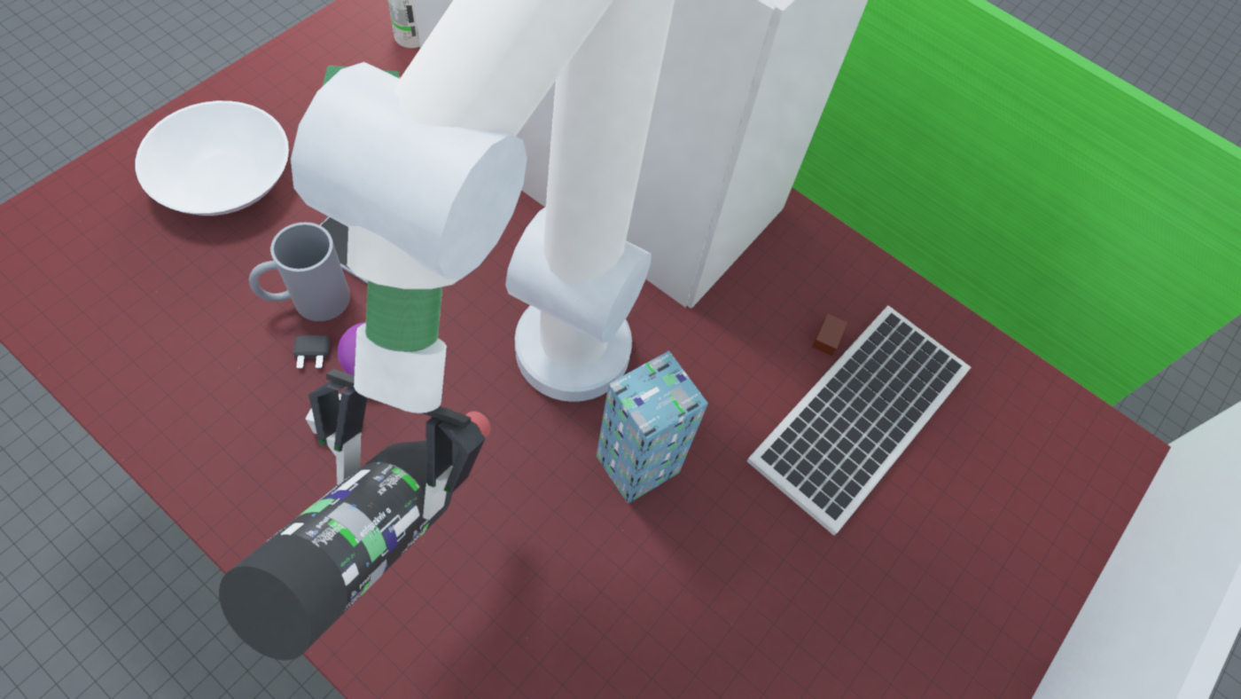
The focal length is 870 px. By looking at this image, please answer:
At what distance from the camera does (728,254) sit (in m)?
1.116

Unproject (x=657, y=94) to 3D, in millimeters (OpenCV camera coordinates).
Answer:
(37, -259, 884)

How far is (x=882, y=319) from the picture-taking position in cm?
113.5

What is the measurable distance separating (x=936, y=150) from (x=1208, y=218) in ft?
1.353

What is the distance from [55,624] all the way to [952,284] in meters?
1.764

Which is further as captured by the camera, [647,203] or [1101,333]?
[1101,333]

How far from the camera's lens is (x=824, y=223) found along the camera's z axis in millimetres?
1221

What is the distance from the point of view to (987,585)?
3.253 ft

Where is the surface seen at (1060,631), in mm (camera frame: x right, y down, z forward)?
(493, 315, 973)

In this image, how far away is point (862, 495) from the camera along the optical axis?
3.331 ft

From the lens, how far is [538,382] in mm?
1035

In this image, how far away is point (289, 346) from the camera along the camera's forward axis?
3.468ft

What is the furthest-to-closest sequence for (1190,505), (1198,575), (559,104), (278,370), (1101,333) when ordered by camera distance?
1. (1101,333)
2. (278,370)
3. (1190,505)
4. (1198,575)
5. (559,104)

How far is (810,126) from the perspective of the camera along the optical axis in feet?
3.467

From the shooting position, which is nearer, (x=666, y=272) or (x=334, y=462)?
(x=334, y=462)

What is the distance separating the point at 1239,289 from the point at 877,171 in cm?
59.2

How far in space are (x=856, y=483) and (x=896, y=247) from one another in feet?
2.627
